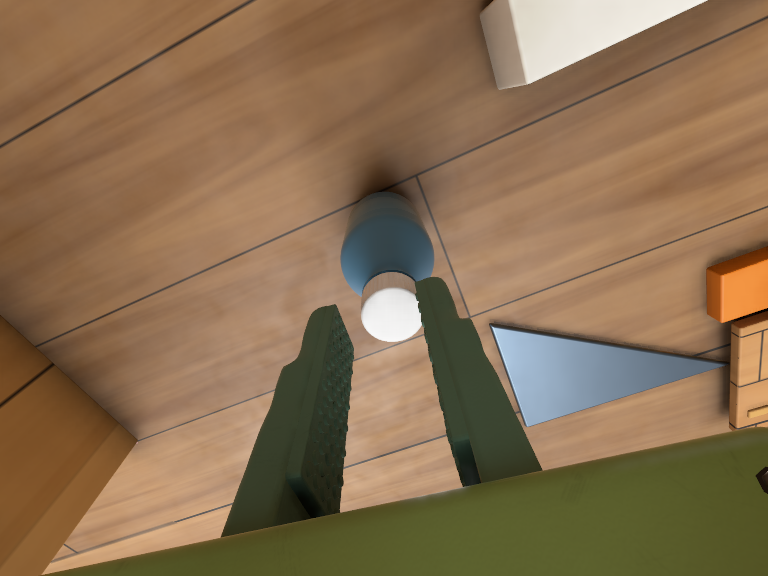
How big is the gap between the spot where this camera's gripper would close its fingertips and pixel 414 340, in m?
0.175

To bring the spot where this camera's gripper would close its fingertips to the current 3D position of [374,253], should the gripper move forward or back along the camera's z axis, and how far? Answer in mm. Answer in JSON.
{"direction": "forward", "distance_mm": 32}

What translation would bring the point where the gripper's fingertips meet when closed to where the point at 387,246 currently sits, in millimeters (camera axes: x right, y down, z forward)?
(3, -26, 33)

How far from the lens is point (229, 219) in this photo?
0.854ft

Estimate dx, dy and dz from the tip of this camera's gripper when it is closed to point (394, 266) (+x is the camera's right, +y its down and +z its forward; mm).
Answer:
(6, -16, 25)

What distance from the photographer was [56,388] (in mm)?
308

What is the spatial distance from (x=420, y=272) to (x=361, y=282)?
0.104ft

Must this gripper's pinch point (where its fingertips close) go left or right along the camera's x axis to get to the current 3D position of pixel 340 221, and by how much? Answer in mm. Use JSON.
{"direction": "left", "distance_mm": 32}

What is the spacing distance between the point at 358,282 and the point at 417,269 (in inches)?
1.27

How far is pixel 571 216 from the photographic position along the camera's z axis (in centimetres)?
26.6

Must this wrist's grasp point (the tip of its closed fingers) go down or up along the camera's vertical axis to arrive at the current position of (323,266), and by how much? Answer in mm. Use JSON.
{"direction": "up", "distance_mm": 22}

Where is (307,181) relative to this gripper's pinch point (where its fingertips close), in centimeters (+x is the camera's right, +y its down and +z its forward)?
(-5.4, -8.1, 10.3)

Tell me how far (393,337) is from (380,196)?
11.7 cm

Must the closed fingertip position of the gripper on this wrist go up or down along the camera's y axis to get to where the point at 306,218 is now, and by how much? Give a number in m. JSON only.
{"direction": "up", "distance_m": 0.057}

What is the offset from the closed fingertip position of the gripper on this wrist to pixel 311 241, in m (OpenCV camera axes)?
(-0.055, -0.041, 0.123)

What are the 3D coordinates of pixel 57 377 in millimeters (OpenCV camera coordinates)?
(-292, 80, 312)

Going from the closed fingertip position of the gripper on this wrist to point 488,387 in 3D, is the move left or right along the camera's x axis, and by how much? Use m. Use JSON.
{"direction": "right", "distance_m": 0.023}

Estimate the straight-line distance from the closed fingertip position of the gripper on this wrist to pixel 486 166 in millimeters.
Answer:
156

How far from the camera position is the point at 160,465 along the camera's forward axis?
1.241 ft

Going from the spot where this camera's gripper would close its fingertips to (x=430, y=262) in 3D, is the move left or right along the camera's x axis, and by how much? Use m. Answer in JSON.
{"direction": "right", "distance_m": 0.027}
